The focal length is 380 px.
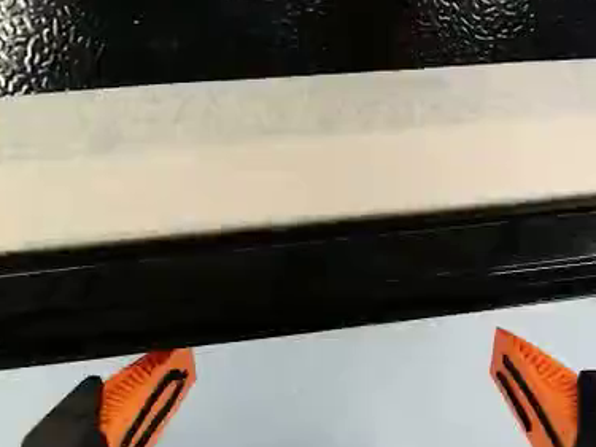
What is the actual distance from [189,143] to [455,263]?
102mm

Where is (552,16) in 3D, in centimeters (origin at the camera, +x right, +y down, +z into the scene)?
(9.6, -7.8, 14.0)

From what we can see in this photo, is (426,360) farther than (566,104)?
Yes

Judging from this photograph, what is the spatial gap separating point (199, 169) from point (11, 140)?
0.06 meters

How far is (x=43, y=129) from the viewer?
136 millimetres

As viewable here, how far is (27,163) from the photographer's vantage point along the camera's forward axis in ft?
0.44

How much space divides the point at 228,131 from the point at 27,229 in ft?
0.24

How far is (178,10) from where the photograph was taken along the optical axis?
14.4 cm

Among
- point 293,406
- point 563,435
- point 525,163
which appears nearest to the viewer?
point 563,435

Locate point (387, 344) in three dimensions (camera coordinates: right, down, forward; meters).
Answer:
(0.219, 0.297, 0.895)

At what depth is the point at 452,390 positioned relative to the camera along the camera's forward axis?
87.9 centimetres

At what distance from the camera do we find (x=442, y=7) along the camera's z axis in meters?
0.14

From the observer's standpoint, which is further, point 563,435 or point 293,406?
point 293,406

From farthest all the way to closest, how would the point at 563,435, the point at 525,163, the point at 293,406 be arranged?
the point at 293,406, the point at 525,163, the point at 563,435

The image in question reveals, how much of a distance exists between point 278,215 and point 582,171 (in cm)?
11.1

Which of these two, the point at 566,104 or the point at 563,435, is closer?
the point at 563,435

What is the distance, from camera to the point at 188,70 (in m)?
0.14

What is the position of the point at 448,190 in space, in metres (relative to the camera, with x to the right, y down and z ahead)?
(0.053, -0.012, 0.131)

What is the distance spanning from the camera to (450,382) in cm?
88.1

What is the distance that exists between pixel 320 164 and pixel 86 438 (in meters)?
0.11

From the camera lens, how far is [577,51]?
5.42 inches

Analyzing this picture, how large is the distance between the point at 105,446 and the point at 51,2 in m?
0.15

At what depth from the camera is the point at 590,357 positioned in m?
0.89
